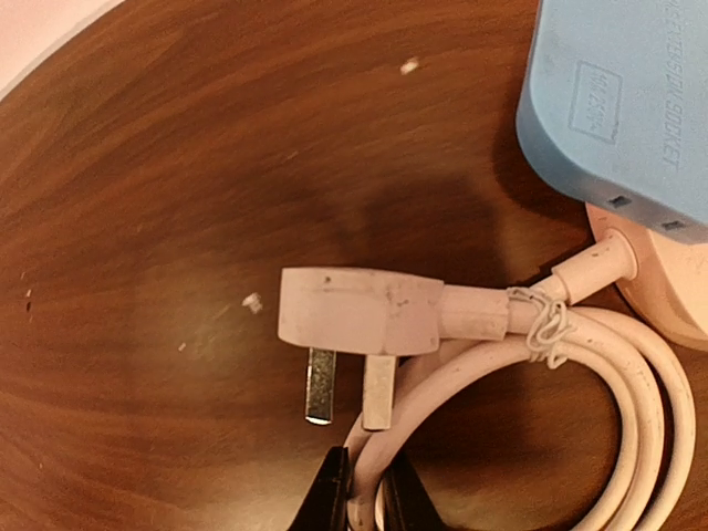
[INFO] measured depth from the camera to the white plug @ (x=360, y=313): 7.3 centimeters.
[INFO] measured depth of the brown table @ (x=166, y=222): 11.9 centimeters.
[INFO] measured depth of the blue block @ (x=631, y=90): 5.7 centimeters.
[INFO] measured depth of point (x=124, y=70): 12.9 centimeters.
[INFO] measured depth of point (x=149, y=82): 12.5 centimeters.
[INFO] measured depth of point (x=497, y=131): 9.8 centimeters.
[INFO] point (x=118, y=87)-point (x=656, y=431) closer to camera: Point (x=656, y=431).
